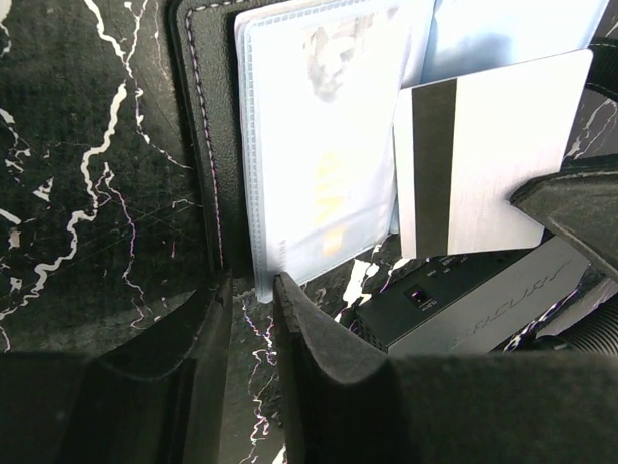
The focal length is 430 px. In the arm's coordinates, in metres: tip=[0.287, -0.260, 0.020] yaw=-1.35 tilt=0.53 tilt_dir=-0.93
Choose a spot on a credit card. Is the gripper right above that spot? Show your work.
Credit card: pixel (491, 154)
Going straight down, the gripper lands at: (250, 278)
Offset right in the image ≈ 0.083 m
Offset up in the image ≈ 0.036 m
Image right, in the arm's axes = (cos(yaw), sin(yaw)) = (cos(-1.35), sin(-1.35)) = (0.219, -0.976)
Image up, in the arm's axes = (-sin(yaw), cos(yaw)) = (0.976, 0.219)
Move = offset right × image right + offset up × image up = 0.083 × (0.219, -0.976) + 0.036 × (0.976, 0.219) = (0.053, -0.073) m
Goal = tip + move = (0.287, -0.260) + (0.053, -0.073) = (0.340, -0.333) m
Length of the move = √(0.053² + (-0.073)²) = 0.090 m
Lined up (within 0.02 m)? 0.090 ≥ 0.02, so no
